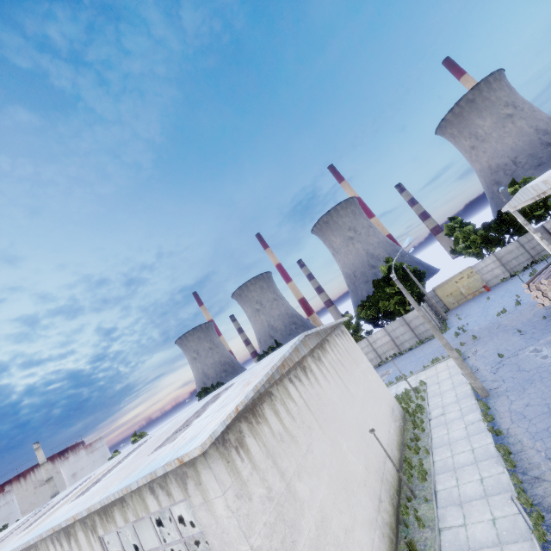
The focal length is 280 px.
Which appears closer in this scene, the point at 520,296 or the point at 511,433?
the point at 511,433

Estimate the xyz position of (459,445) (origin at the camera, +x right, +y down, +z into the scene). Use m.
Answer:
(9.41, 8.70, 14.10)

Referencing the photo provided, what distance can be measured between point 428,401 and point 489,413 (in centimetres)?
544

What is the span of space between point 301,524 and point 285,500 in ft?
2.77

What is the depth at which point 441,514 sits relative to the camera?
437 inches

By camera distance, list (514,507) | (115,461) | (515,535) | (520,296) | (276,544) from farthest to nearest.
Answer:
(520,296)
(115,461)
(514,507)
(515,535)
(276,544)

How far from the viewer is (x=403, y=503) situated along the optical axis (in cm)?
1291

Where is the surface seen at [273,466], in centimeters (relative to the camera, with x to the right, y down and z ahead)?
(-7, 622, 898)

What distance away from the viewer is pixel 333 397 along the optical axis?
47.0 ft

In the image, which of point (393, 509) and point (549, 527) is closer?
point (549, 527)

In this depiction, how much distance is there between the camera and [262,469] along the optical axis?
859 centimetres

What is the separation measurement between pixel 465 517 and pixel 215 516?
9707mm

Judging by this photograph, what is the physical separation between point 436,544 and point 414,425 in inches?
334

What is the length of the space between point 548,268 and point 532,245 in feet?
74.9

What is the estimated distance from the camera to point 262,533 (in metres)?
7.42

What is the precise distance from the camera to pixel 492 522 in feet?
31.9

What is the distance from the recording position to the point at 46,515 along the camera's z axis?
55.6ft

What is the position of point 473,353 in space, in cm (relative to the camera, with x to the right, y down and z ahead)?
(1639, 646, 2286)

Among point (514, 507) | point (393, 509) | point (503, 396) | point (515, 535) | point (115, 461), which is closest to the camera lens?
point (515, 535)

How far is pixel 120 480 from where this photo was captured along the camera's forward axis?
10.2 metres

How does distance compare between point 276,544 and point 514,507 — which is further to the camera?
point 514,507

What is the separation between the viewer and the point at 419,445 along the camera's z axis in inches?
633

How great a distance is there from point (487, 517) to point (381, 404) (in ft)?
27.5
